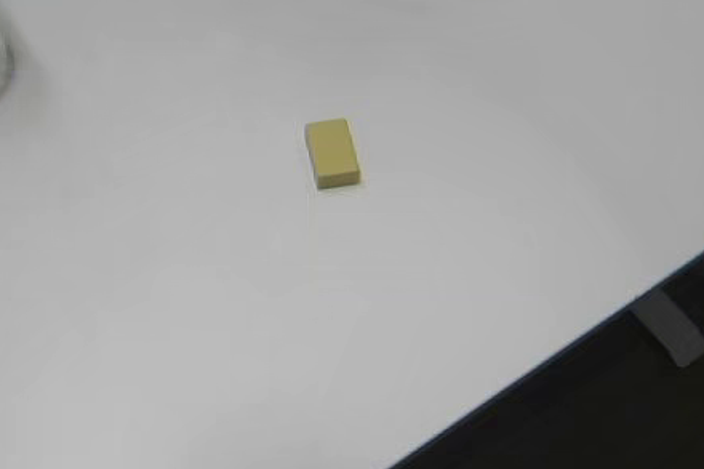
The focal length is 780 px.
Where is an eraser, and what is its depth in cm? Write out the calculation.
Location: (335, 156)
Endpoints: (326, 121), (339, 188)
Size in pixels = sqrt((339 - 326)^2 + (188 - 121)^2) = 68 px
True size ≈ 3.4 cm
Depth = focal length * true size / size in pixels = 780 * 3.4 / 68 = 39.0 cm
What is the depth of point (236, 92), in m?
0.405
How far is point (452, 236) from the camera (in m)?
0.372
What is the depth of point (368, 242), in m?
0.370
